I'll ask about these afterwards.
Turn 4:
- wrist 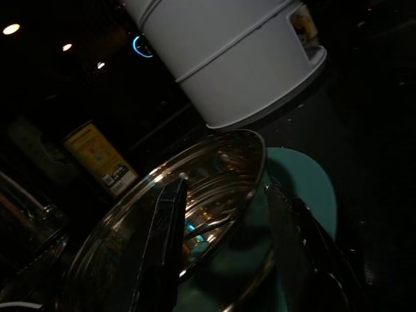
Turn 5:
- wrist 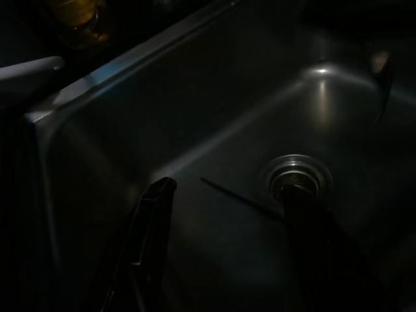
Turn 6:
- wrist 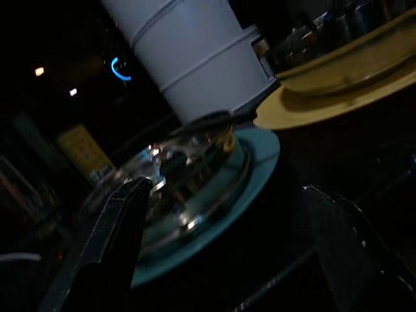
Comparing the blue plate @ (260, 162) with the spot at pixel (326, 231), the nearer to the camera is the spot at pixel (326, 231).
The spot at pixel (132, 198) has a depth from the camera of 3.3 in.
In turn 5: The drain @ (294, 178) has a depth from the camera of 15.9 in.
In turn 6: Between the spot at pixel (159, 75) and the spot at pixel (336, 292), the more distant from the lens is the spot at pixel (159, 75).
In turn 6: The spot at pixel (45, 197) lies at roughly 16.5 in from the camera.
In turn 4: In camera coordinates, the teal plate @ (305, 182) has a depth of 6.6 in.
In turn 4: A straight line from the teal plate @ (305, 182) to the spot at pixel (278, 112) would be 8.8 in long.
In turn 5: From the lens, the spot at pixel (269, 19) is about 15.9 in away.
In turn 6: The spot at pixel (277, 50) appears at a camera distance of 10.4 in.
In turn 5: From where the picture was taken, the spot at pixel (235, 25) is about 15.1 in away.
